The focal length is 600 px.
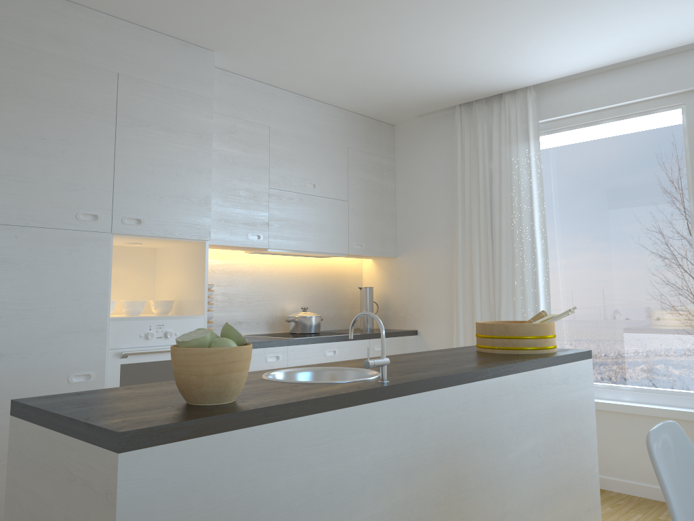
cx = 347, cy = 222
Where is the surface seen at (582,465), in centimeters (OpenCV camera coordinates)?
(107, 110, 272)

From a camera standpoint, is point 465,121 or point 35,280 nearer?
point 35,280

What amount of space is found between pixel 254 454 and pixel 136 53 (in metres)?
2.54

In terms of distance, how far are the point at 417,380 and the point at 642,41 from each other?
2.76 m

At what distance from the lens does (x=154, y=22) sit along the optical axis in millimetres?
3261

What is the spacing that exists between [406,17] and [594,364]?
2554 millimetres

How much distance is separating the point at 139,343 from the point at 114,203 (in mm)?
740

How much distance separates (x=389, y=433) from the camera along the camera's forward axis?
176 cm

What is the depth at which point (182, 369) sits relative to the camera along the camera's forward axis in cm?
145

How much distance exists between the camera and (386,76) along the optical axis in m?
4.08

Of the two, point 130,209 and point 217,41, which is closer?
point 130,209

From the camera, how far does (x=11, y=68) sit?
279cm

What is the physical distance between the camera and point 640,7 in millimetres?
3137

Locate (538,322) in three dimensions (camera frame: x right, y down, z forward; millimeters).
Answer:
(934, 487, 2927)

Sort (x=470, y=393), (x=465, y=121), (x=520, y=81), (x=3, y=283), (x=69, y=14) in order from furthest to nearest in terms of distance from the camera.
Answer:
(x=465, y=121), (x=520, y=81), (x=69, y=14), (x=3, y=283), (x=470, y=393)

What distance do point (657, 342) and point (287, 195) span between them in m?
2.59

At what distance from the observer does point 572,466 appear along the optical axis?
2.64 m

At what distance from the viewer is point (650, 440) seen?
137 centimetres

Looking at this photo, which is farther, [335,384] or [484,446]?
[484,446]

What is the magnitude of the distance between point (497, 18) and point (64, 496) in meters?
2.95

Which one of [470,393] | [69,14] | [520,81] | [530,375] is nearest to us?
[470,393]

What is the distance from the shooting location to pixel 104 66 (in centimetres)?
312

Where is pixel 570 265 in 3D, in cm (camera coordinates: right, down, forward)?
(155, 30, 416)
